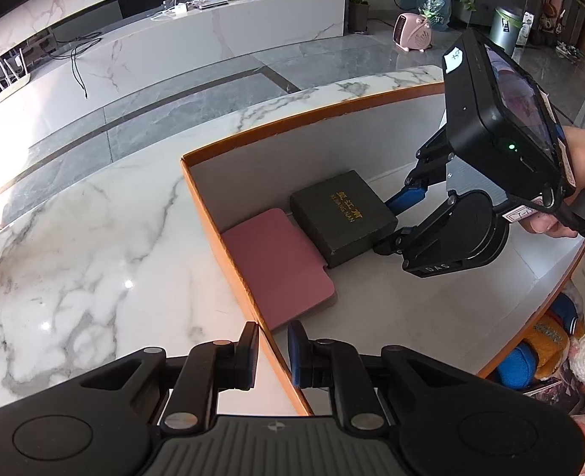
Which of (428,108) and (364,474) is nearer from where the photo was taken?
(364,474)

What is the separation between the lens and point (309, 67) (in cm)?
136.8

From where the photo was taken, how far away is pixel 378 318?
10.32 inches

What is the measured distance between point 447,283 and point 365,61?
1.522 meters

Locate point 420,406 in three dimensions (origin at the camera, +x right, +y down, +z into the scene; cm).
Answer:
(3.0, 3.8, 6.0)

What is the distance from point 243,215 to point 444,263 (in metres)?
0.181

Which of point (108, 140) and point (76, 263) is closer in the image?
point (76, 263)

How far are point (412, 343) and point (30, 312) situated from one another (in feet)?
1.291

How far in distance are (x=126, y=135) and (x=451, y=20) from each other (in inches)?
105.33

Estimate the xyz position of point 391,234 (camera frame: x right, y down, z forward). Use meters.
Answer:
(0.090, -0.004, 0.277)

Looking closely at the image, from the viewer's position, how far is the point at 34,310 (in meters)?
0.257

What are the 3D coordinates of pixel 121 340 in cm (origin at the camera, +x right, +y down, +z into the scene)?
(-15.5, 9.2, 24.7)

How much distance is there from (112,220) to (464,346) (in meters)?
0.391

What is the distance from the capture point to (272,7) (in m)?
1.313

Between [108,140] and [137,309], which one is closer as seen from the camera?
[137,309]

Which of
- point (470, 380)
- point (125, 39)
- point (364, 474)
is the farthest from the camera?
point (125, 39)

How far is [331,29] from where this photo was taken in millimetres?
1580

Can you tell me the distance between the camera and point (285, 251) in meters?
0.272

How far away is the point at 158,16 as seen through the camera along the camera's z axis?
119.9cm

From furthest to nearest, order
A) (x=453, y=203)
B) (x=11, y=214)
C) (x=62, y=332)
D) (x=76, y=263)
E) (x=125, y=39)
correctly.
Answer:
(x=125, y=39)
(x=11, y=214)
(x=76, y=263)
(x=62, y=332)
(x=453, y=203)

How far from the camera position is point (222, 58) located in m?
1.414

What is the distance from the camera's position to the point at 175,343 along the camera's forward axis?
0.248 meters

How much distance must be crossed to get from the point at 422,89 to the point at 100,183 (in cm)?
40.5
